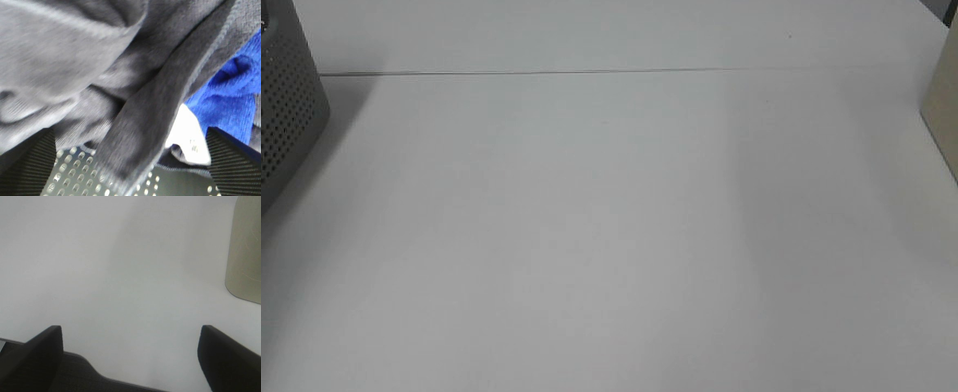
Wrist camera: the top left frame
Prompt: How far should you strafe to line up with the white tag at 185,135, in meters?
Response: 0.031m to the right

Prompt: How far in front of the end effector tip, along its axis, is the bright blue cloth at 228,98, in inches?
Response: 1.3in

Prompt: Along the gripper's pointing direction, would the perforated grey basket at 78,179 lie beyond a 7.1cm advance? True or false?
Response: false

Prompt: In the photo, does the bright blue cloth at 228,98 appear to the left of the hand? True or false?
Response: false

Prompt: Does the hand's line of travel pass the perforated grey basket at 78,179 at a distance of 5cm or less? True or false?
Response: false

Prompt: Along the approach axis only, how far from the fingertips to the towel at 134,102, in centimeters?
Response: 2.8cm

